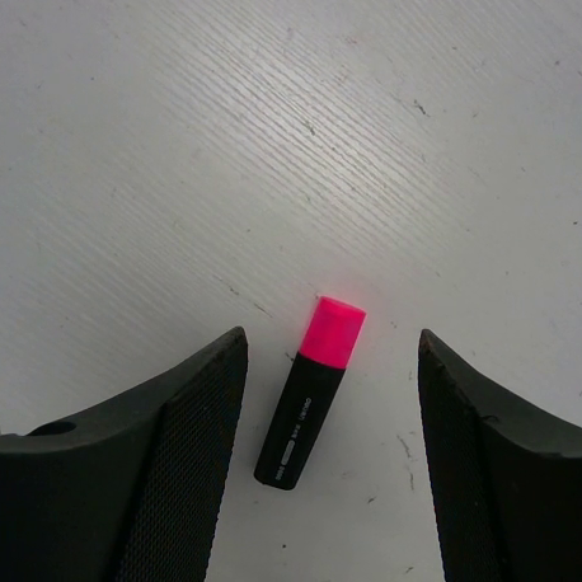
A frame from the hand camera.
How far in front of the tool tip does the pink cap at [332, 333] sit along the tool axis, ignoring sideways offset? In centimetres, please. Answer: 6.4
